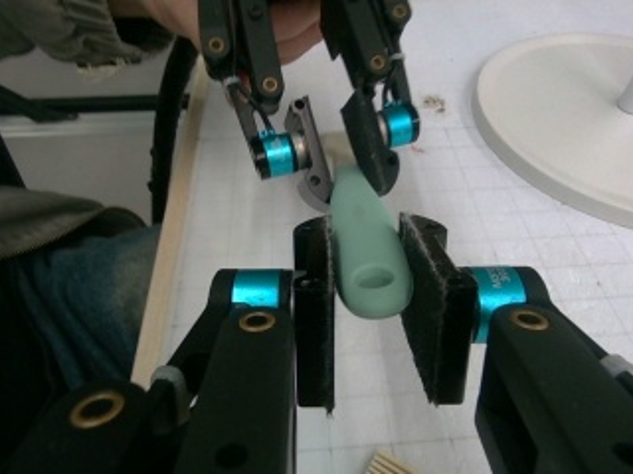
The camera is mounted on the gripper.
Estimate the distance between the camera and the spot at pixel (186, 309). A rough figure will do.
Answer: 211 mm.
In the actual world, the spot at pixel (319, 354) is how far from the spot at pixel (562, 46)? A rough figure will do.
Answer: 374 mm.
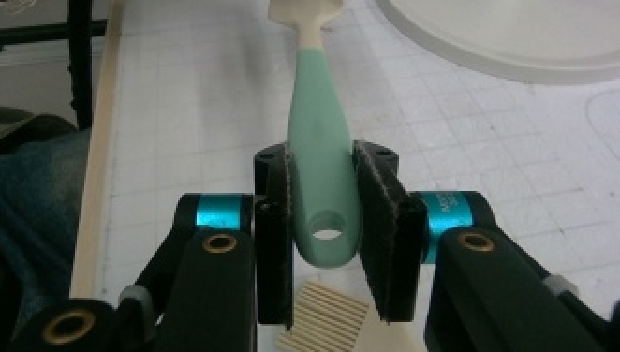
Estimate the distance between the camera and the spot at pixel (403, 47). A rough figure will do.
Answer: 280 mm.
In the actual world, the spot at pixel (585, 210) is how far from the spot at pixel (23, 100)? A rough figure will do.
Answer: 1344 mm.
